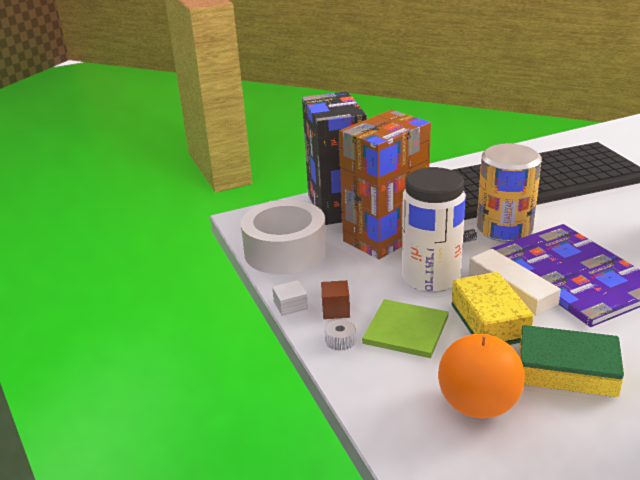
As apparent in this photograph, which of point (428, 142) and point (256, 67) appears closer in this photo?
point (428, 142)

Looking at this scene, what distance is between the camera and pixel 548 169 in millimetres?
1093

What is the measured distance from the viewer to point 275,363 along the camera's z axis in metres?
2.204

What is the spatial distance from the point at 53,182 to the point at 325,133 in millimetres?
2737

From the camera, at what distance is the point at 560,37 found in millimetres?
3560

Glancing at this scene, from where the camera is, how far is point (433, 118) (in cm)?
382.6

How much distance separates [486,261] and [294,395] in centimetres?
130.7

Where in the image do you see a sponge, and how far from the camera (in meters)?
(571, 360), 0.704 meters

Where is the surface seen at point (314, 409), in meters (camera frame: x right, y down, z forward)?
(-0.015, 0.471, 2.028)

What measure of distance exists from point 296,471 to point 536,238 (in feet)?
3.709

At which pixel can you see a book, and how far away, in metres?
(578, 272), 0.866 metres

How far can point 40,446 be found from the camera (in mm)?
1959

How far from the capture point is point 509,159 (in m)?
0.911

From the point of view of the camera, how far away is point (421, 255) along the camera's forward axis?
83.5 cm

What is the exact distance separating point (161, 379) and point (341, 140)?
1.467m

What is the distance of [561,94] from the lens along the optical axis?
3.691 metres

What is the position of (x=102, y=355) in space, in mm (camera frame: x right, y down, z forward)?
(-679, 361, 2277)

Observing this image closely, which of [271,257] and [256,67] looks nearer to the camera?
[271,257]

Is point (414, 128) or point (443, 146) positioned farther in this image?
point (443, 146)
